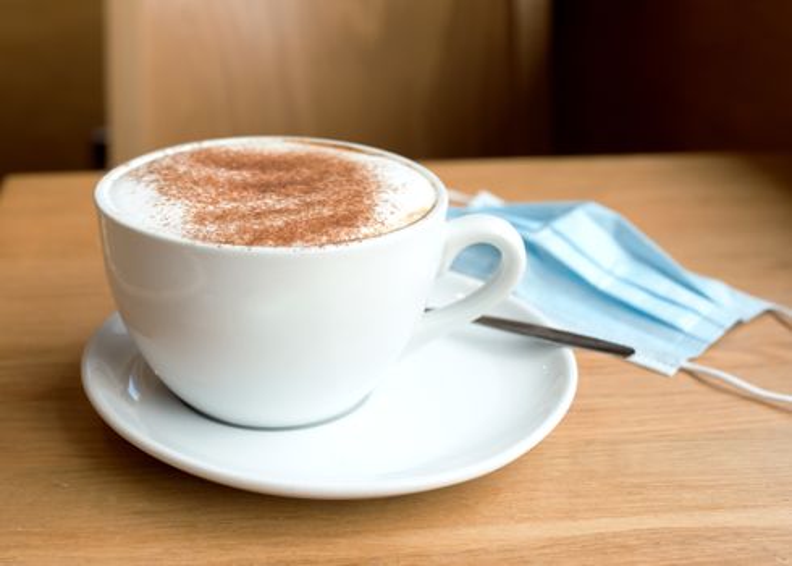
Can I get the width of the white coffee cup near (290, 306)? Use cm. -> 11.3 cm
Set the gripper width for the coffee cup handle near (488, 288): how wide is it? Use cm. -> 2.4 cm
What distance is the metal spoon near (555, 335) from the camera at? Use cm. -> 53.1 cm
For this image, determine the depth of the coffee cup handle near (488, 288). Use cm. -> 50.8 cm
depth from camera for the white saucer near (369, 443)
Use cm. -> 47.3 cm
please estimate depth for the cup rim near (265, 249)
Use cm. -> 44.2 cm
